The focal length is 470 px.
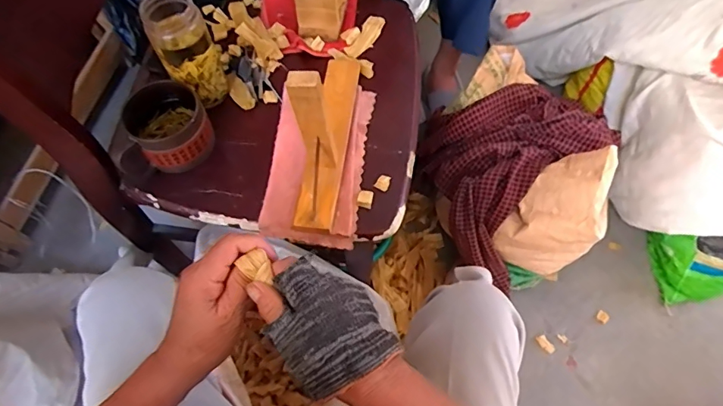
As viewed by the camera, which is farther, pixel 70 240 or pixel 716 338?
pixel 70 240

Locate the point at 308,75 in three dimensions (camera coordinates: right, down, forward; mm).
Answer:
(-53, -126, 458)

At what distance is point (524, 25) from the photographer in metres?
1.195

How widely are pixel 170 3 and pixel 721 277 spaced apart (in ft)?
3.539

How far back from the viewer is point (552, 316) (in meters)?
0.971

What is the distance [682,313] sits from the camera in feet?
3.175

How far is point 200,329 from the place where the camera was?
355 millimetres

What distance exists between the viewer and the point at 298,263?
0.362 meters

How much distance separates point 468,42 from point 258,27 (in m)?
0.454

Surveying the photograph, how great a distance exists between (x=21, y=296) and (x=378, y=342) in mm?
779

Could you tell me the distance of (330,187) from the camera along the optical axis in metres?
0.584

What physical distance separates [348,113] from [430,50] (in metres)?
0.780

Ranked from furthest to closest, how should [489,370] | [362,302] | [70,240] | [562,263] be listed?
[70,240]
[562,263]
[489,370]
[362,302]

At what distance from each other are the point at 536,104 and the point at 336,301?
728mm

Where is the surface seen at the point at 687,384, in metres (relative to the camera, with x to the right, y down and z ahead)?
(0.633, 0.353, 0.905)

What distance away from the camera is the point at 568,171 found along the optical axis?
813 millimetres

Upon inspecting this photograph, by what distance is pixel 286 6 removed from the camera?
762 millimetres

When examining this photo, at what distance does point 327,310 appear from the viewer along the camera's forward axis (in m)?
0.339

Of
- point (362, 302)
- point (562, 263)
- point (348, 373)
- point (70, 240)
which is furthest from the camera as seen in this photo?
point (70, 240)

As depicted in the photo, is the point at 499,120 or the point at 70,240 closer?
the point at 499,120

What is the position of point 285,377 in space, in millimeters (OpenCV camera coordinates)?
(-131, 300, 799)

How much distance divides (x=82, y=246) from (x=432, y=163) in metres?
0.809

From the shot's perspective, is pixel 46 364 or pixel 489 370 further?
pixel 46 364
